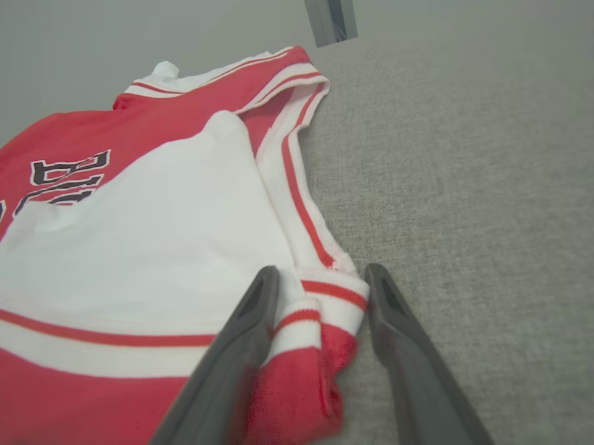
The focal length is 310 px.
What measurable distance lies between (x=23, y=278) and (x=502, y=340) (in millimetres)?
186

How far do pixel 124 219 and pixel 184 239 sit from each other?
0.133ft

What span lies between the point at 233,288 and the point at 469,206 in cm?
8.6

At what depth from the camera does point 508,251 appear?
8.6 centimetres

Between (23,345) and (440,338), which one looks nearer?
(440,338)

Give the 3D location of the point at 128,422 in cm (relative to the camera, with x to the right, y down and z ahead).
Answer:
(-4.9, 5.9, 8.7)

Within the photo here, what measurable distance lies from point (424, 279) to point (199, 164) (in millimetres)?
119

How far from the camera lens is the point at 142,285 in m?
0.119

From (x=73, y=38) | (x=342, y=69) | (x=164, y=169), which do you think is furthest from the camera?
(x=73, y=38)

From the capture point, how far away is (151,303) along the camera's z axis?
0.112 m

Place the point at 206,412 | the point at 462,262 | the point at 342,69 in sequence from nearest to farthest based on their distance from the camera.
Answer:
the point at 206,412 → the point at 462,262 → the point at 342,69

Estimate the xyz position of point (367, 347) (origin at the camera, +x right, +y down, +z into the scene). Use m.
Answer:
(0.020, 0.036, 0.084)

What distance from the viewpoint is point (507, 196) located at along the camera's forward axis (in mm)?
99

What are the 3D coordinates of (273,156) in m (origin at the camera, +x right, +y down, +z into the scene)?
(-0.011, -0.031, 0.145)

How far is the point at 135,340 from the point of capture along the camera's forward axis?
104 millimetres

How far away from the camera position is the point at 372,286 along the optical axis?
0.292 feet

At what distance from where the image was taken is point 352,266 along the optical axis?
0.100 metres

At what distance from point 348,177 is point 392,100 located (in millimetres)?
59

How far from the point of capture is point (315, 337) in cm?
8.3

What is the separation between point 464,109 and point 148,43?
60.7cm

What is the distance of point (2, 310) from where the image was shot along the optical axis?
130 millimetres

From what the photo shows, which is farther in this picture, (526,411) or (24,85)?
(24,85)

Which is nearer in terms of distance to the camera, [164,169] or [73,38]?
[164,169]
